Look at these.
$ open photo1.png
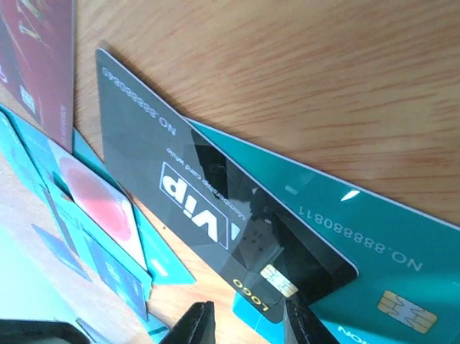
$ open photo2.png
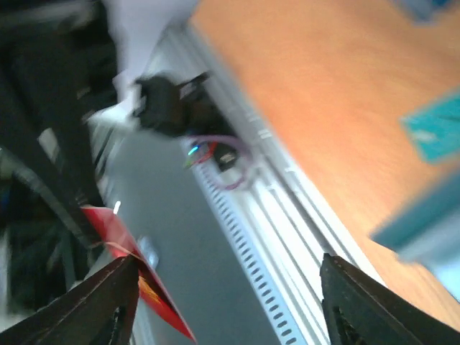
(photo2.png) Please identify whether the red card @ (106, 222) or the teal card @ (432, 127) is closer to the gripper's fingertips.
The red card.
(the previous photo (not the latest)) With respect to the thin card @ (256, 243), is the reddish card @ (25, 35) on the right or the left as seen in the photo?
Left.
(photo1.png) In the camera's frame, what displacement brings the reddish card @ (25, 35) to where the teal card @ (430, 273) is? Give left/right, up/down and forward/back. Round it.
11 centimeters to the right, 7 centimeters down and 5 centimeters back.
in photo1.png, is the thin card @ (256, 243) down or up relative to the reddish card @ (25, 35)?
Down.
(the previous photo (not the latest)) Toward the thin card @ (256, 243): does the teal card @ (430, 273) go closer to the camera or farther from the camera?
Farther.
